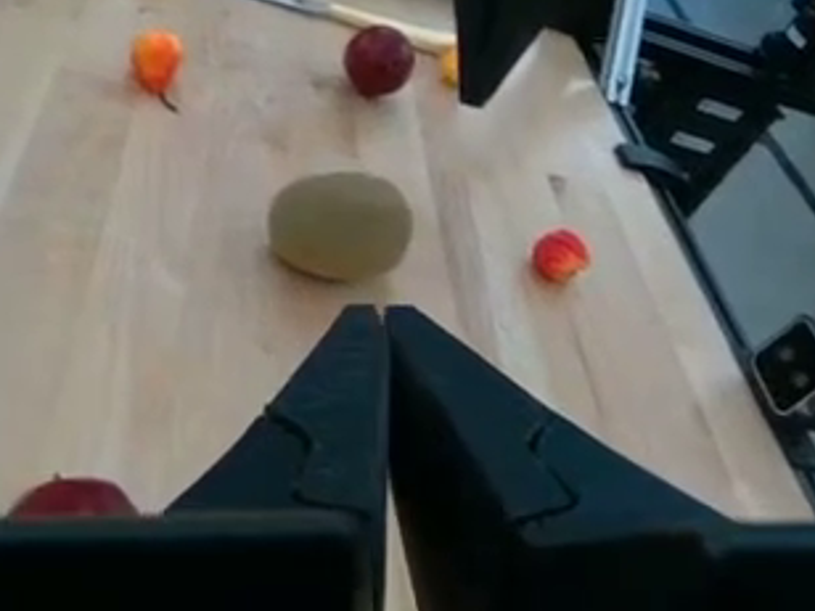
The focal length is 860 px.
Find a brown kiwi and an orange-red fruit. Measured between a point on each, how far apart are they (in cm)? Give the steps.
Brown kiwi: at (337, 212), depth: about 42.3 cm
Orange-red fruit: at (96, 490), depth: about 27.4 cm
Difference in the image plane: about 12.0 cm
Depth difference = 42.3 - 27.4 = 14.9 cm
Total distance = sqrt(difference in the image plane^2 + depth difference^2) = sqrt(12.0^2 + 14.9^2) = 19.1 cm
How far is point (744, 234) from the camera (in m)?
2.519
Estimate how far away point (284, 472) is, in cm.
6.5
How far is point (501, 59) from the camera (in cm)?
35.9
